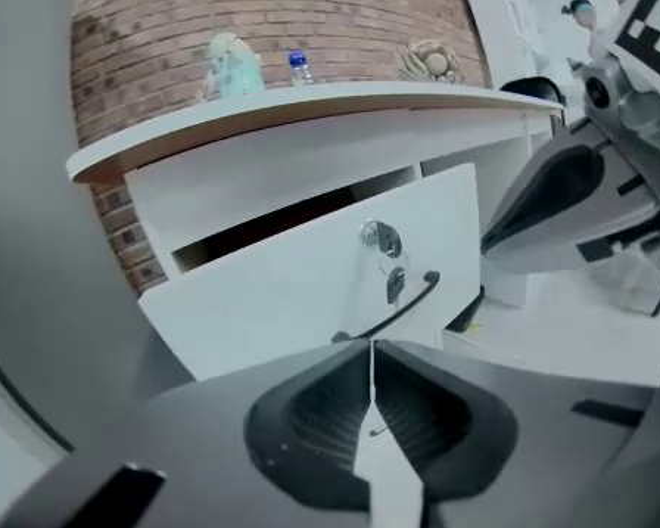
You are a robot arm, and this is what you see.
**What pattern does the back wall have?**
It has a brick pattern in reddish-brown with paler joints.

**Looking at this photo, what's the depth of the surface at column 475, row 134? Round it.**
31 cm.

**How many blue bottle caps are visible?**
There is one blue bottle cap.

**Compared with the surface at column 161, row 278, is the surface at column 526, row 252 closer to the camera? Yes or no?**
Yes.

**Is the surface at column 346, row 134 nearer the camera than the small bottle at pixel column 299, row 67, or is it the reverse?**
The surface at column 346, row 134.

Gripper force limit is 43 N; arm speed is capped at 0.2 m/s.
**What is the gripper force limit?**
43 N

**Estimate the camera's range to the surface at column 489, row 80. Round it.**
94 cm.

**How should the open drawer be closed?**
Push its front panel in gently and evenly, keeping clear of the keys in the lock.

